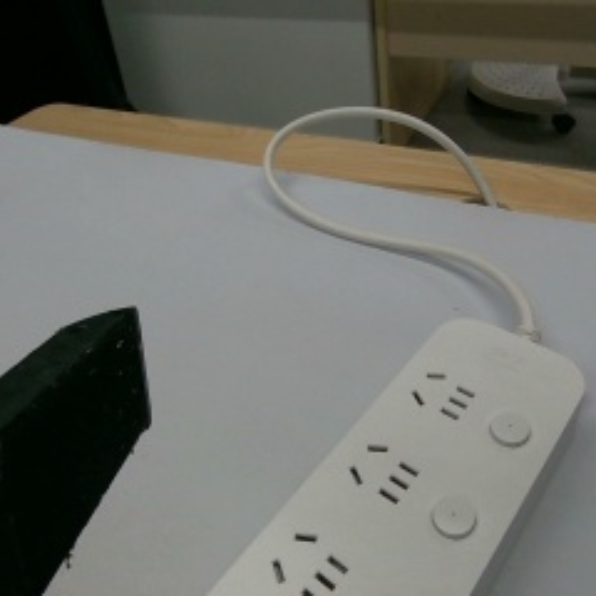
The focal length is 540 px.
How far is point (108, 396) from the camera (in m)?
0.082
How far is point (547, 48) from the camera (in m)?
1.200
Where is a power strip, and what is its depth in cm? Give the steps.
Position in the image: (435, 475)
Edges: (342, 437), (487, 562)
Size in the image = sqrt((487 - 342)^2 + (562 - 437)^2) = 191 px
Physical size: about 6.5 cm
Distance = focal length * physical size / size in the image = 540 * 6.5 / 191 = 18.4 cm
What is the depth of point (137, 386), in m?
0.091
